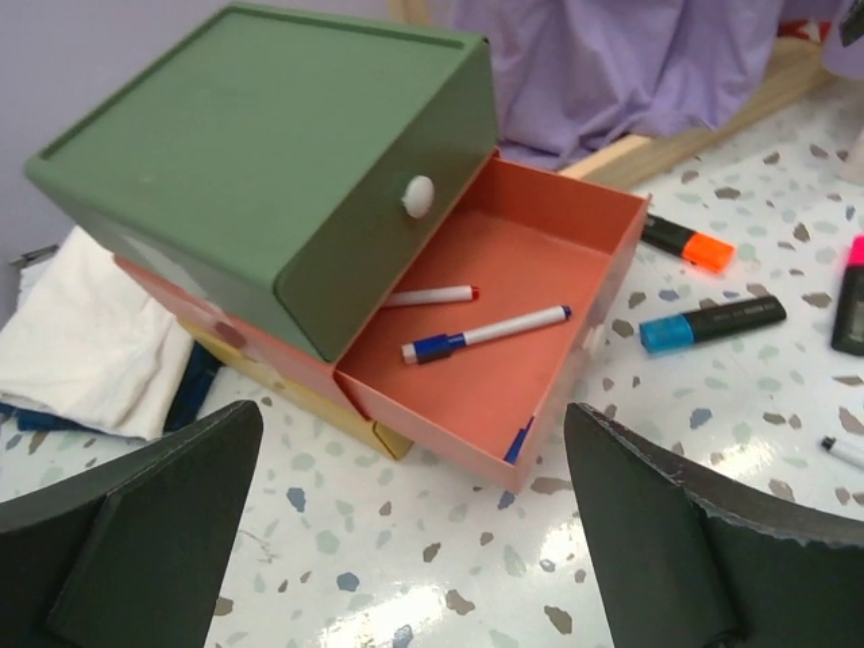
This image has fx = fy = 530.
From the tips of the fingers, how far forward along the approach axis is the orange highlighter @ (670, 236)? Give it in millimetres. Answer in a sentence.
Ignoring sideways offset, the orange highlighter @ (670, 236) is ahead of the fingertips along the gripper's pointing direction by 270 mm.

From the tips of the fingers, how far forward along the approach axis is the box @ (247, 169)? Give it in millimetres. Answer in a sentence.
Ignoring sideways offset, the box @ (247, 169) is ahead of the fingertips along the gripper's pointing direction by 149 mm.

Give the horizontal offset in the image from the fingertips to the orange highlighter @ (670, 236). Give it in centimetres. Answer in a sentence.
To be in line with the orange highlighter @ (670, 236), the fingertips should slide 20.4 cm right.

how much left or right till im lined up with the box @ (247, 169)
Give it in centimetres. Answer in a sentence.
The side-to-side move that centers the gripper on the box @ (247, 169) is 8.5 cm left.

